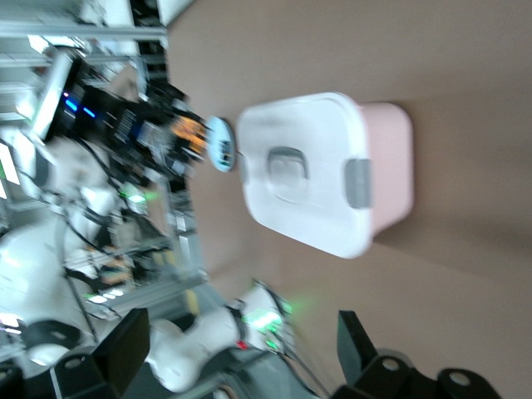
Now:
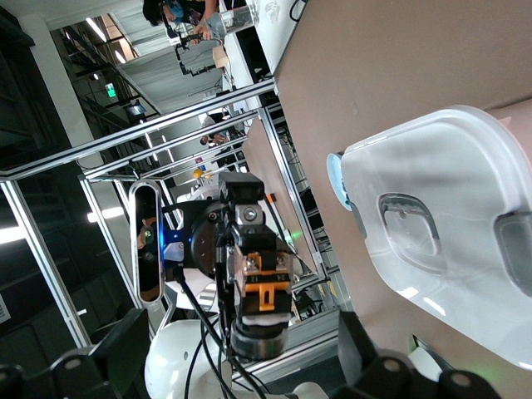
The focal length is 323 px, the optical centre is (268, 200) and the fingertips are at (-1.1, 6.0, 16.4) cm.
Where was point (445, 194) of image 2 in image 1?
[318, 147]
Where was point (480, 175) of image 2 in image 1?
[340, 136]
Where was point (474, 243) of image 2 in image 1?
[328, 179]
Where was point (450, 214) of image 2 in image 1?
[318, 161]
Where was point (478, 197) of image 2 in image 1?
[337, 149]
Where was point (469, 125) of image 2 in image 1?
[342, 104]
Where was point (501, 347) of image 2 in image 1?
[331, 246]
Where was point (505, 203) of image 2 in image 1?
[351, 153]
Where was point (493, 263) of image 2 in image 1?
[336, 191]
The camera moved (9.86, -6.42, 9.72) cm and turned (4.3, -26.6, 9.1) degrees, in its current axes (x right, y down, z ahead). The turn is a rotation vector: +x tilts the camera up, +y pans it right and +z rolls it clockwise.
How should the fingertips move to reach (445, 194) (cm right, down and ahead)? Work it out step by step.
Same point in image 1: (318, 147)
Lens distortion: small
With the camera's turn undone = (318, 147) rotated by (-4.3, 26.6, -9.1) degrees = (485, 142)
Disparity in y = 142 - 194 = -52 px
Pixels from centre = 142 - 200 = -58 px
Depth = (focal length * move down - pixels from centre * move ahead) / disparity = (323 * (-6.42) - (-58) * 9.72) / (-52) = (-2073.66 - (-563.76)) / (-52) = -1509.9 / (-52) = 29.0 cm
Right of the camera: about 16.1 cm
Down from the camera: about -0.6 cm
From the fingertips = (right, down, depth) - fingertips = (16.1, -0.6, 29.0) - (-1.1, 6.0, 16.4) = (17.2, -6.6, 12.6) cm
Between the fingers? no
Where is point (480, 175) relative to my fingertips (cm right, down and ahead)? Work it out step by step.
Same point in image 1: (340, 136)
Lens distortion: small
With the camera's turn undone = (340, 136) rotated by (-4.3, 26.6, -9.1) degrees = (514, 122)
Disparity in y = 122 - 175 = -53 px
Pixels from centre = 122 - 200 = -78 px
Depth = (focal length * move down - pixels from centre * move ahead) / disparity = (323 * (-6.42) - (-78) * 9.72) / (-53) = (-2073.66 - (-758.16)) / (-53) = -1315.5 / (-53) = 24.8 cm
Right of the camera: about 16.5 cm
Down from the camera: about -1.9 cm
From the fingertips = (right, down, depth) - fingertips = (16.5, -1.9, 24.8) - (-1.1, 6.0, 16.4) = (17.6, -7.9, 8.4) cm
Between the fingers? no
